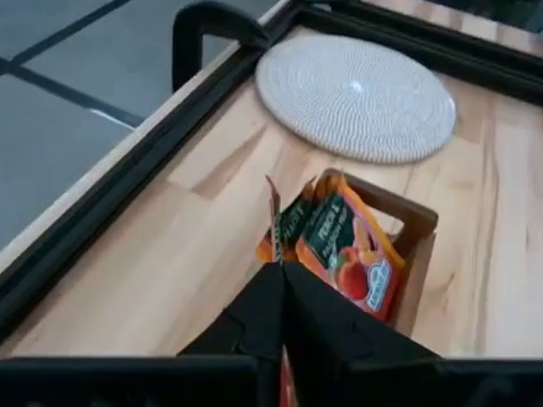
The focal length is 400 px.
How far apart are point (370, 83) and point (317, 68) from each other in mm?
56

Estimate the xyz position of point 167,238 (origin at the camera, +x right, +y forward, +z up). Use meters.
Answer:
(-0.070, 0.265, -0.023)

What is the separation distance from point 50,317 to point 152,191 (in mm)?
110

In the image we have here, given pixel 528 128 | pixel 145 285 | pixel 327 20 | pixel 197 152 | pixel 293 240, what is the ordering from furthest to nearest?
pixel 327 20, pixel 528 128, pixel 197 152, pixel 145 285, pixel 293 240

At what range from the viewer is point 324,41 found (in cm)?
45.3

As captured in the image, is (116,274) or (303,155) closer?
(116,274)

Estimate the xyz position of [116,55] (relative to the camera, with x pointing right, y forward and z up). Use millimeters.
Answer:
(-744, 1891, 712)

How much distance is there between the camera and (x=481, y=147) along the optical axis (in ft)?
1.253

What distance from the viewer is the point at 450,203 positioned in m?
0.328

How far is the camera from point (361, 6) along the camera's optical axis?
0.503 metres

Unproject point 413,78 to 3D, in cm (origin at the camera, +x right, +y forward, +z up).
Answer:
(14.8, 42.9, 13.0)

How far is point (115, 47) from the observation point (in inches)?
76.00

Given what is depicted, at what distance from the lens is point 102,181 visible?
267 millimetres

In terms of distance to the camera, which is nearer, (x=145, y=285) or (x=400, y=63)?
(x=145, y=285)

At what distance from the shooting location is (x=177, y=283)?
0.805 feet

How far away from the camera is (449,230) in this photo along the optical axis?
0.309 m

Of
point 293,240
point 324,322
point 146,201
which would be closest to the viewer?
point 324,322

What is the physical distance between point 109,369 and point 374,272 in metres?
0.196

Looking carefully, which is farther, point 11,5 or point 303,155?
point 11,5

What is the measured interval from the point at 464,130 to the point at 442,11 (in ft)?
0.886

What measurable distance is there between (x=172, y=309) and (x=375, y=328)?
18.7cm

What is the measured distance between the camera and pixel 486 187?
348mm

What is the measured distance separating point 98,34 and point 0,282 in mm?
2131
